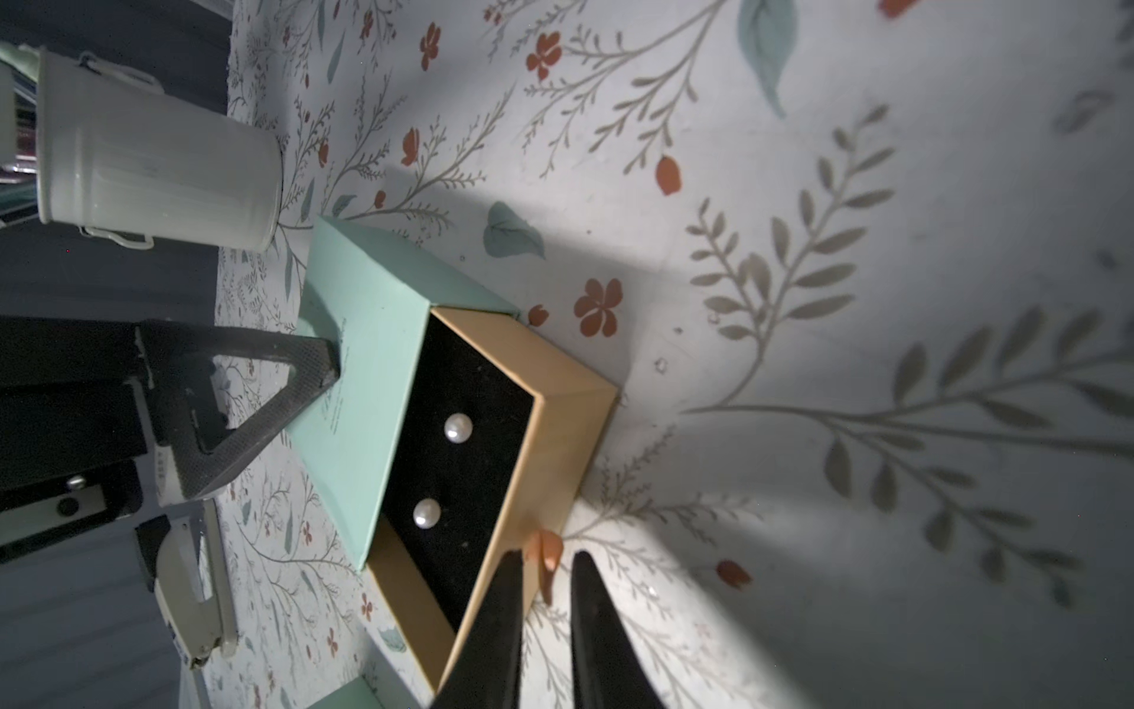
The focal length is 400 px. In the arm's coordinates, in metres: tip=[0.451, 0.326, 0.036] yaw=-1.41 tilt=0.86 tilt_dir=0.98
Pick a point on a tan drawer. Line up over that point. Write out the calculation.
Tan drawer: pixel (564, 417)
Going straight down, the gripper lands at: (604, 545)
Offset right in the picture ≈ 0.005 m (as if seen from straight overhead; perspective puts the point's pixel left of the landing spot)
Offset up in the picture ≈ 0.035 m
Picture right, in the arm's axes = (cos(yaw), sin(yaw)) = (cos(-1.41), sin(-1.41)) = (0.160, -0.987)
Picture up, in the arm's axes = (-sin(yaw), cos(yaw)) = (0.987, 0.160)
Move = offset right × picture right + offset up × picture up = 0.005 × (0.160, -0.987) + 0.035 × (0.987, 0.160) = (0.035, 0.001) m
Target = tip + move = (0.451, 0.326) + (0.035, 0.001) = (0.486, 0.327) m
Length of the move = √(0.035² + 0.001²) = 0.035 m
Already lined up (within 0.02 m)? 0.035 ≥ 0.02, so no
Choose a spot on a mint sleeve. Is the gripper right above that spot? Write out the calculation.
Mint sleeve: pixel (362, 368)
Going straight down, the gripper lands at: (604, 545)
Offset right in the picture ≈ -0.071 m
Offset up in the picture ≈ 0.047 m
Picture right, in the arm's axes = (cos(yaw), sin(yaw)) = (cos(-1.41), sin(-1.41)) = (0.160, -0.987)
Picture up, in the arm's axes = (-sin(yaw), cos(yaw)) = (0.987, 0.160)
Move = offset right × picture right + offset up × picture up = -0.071 × (0.160, -0.987) + 0.047 × (0.987, 0.160) = (0.035, 0.078) m
Target = tip + move = (0.451, 0.326) + (0.035, 0.078) = (0.486, 0.404) m
Length of the move = √(0.035² + 0.078²) = 0.085 m
Lined up (within 0.02 m)? 0.085 ≥ 0.02, so no
